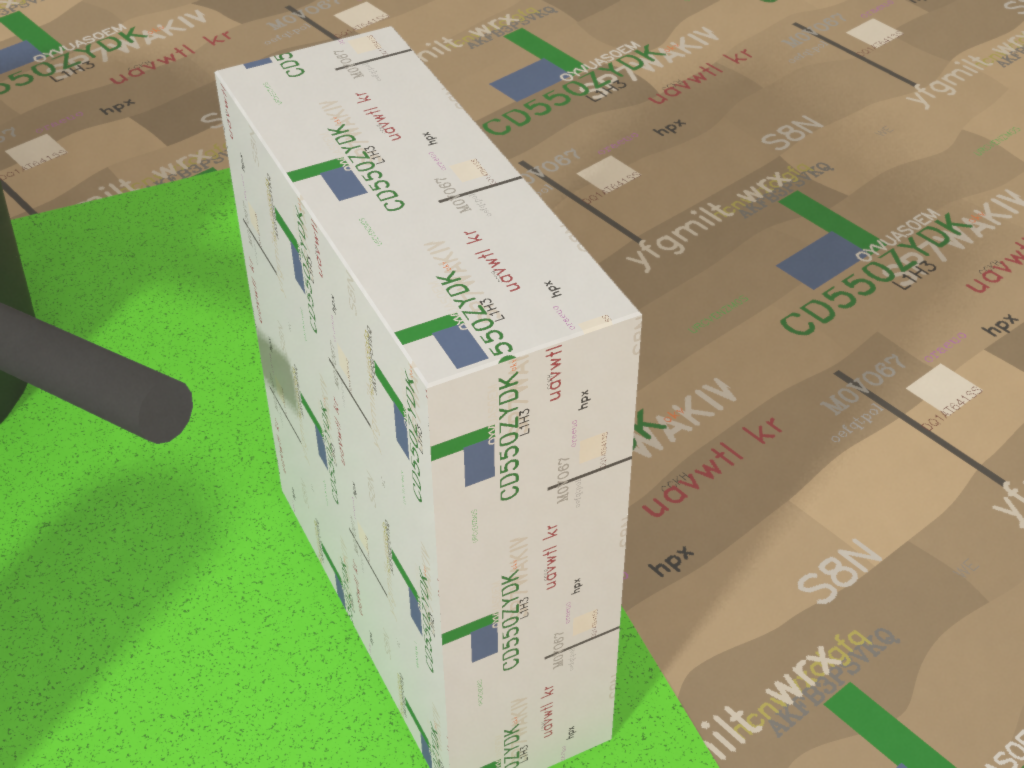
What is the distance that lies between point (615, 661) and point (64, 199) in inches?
16.98

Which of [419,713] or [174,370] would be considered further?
[174,370]

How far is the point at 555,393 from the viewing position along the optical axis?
1.353 feet

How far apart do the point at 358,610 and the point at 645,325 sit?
0.223 metres

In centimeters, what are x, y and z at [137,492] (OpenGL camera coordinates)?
(-15.9, -4.6, -63.9)

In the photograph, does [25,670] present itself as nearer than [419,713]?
No

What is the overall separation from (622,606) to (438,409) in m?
0.225

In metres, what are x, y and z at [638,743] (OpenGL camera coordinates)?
(0.046, -0.131, -0.548)

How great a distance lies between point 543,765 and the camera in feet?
1.765

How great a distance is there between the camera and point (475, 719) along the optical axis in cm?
49.8

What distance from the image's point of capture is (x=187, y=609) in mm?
594

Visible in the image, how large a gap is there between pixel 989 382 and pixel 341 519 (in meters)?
0.318

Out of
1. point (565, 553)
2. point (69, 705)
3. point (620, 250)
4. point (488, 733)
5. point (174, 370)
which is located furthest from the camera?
point (620, 250)

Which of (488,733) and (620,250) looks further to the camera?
(620,250)

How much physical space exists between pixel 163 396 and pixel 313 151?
0.301 feet

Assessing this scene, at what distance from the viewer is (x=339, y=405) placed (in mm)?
486

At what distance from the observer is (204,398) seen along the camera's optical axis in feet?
2.233

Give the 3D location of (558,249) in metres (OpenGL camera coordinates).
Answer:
(0.013, 0.038, -0.428)

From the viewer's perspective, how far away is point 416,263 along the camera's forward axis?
1.389 feet

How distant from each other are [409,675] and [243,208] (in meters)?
0.172

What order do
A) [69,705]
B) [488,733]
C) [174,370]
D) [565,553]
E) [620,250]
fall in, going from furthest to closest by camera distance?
[620,250], [174,370], [69,705], [488,733], [565,553]

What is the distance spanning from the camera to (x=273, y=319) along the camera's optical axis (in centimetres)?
54.0

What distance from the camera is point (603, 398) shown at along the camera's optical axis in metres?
0.423
